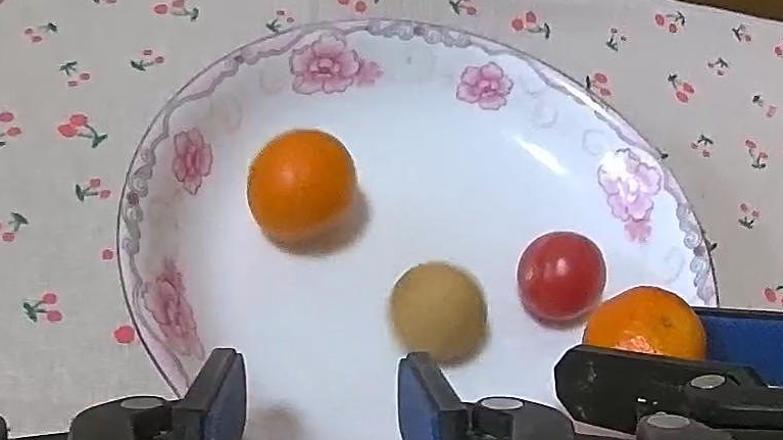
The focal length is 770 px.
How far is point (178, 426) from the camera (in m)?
0.110
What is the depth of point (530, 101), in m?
0.277
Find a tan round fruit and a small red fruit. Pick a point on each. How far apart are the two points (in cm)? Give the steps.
Tan round fruit: at (437, 313), depth ≈ 21.6 cm
Small red fruit: at (561, 276), depth ≈ 22.5 cm
Difference across the image ≈ 4.1 cm
Depth difference = 22.5 − 21.6 = 0.9 cm
Straight-line distance = √(difference across the image² + depth difference²) = √(4.1² + 0.9²) = 4.2 cm
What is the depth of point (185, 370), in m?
0.187
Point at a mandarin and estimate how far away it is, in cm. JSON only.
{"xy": [646, 322], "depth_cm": 17.4}
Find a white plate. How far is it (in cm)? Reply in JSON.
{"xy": [411, 61], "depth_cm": 28.0}
